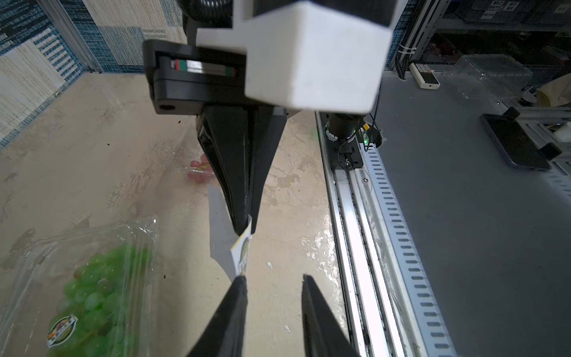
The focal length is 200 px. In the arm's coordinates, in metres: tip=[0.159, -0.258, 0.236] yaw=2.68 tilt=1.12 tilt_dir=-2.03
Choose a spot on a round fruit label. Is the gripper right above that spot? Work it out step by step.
Round fruit label: at (62, 330)
Where the gripper would land: (278, 319)
Gap right in the image ≈ -0.208 m
Gap up in the image ≈ -0.012 m
Image right, in the arm's axes = (cos(yaw), sin(yaw)) = (cos(2.68), sin(2.68)) = (-0.895, 0.445)
Image up, in the arm's axes = (-sin(yaw), cos(yaw)) = (-0.445, -0.895)
Move = gap right × image right + gap up × image up = -0.208 × (-0.895, 0.445) + (-0.012) × (-0.445, -0.895) = (0.192, -0.082) m
Goal = tip + move = (0.159, -0.258) + (0.192, -0.082) = (0.351, -0.340) m
Length of the move = √(0.192² + (-0.082)²) = 0.209 m
Lined up (within 0.02 m)? 0.209 ≥ 0.02, so no
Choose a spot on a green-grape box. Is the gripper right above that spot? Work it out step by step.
Green-grape box: at (80, 309)
Where the gripper would land: (278, 319)
Gap right in the image ≈ -0.230 m
Gap up in the image ≈ 0.007 m
Image right, in the arm's axes = (cos(yaw), sin(yaw)) = (cos(2.68), sin(2.68)) = (-0.895, 0.445)
Image up, in the arm's axes = (-sin(yaw), cos(yaw)) = (-0.445, -0.895)
Move = gap right × image right + gap up × image up = -0.230 × (-0.895, 0.445) + 0.007 × (-0.445, -0.895) = (0.203, -0.109) m
Goal = tip + move = (0.159, -0.258) + (0.203, -0.109) = (0.362, -0.367) m
Length of the move = √(0.203² + (-0.109)²) = 0.230 m
Lined up (within 0.02 m)? 0.230 ≥ 0.02, so no
